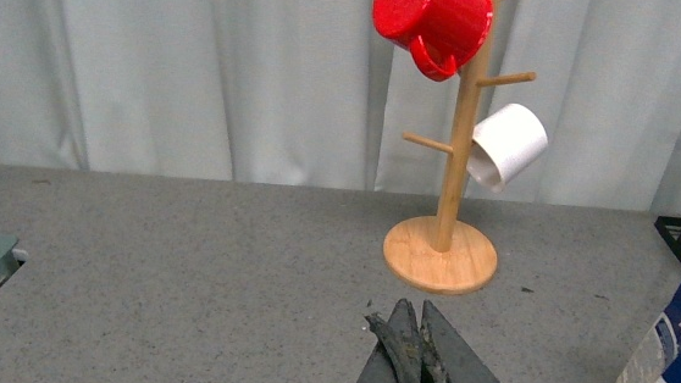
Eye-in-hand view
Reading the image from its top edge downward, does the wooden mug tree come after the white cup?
yes
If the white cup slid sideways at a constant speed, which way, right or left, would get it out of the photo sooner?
right
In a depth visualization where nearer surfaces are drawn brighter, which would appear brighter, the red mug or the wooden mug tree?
the red mug
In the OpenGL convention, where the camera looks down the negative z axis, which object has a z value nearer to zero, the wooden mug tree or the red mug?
the red mug
